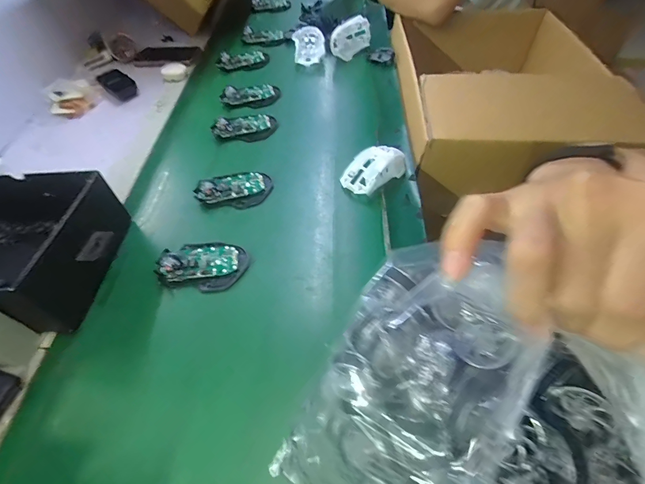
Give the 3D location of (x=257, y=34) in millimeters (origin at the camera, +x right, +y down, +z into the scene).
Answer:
(-174, -558, 938)

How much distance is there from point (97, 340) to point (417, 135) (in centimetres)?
55.0

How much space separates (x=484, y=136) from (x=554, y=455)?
1119 mm

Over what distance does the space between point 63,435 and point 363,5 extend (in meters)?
1.17

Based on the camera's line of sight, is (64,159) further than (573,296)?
Yes

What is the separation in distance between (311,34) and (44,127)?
622mm

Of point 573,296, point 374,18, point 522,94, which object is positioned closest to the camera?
point 573,296

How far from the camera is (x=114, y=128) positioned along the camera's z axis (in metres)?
0.71

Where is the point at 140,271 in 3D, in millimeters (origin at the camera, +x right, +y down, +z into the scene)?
(-247, 40, 474)

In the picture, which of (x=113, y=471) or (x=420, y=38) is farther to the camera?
(x=420, y=38)

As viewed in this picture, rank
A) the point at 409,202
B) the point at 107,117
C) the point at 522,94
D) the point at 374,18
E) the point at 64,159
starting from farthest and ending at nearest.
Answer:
1. the point at 374,18
2. the point at 522,94
3. the point at 107,117
4. the point at 64,159
5. the point at 409,202

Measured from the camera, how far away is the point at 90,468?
350 millimetres

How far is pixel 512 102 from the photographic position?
87.7 centimetres

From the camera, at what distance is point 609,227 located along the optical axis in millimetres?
136

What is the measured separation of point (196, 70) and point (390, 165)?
57.2 cm

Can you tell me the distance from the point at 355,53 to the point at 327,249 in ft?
1.88

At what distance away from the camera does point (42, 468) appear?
34.5cm

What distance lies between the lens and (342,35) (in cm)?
83.2

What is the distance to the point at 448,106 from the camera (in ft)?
3.31

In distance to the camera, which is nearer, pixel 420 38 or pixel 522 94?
pixel 522 94

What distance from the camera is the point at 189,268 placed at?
455 millimetres

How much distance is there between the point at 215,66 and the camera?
0.83 meters

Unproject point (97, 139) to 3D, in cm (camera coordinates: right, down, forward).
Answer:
(-44.4, -20.3, 68.9)
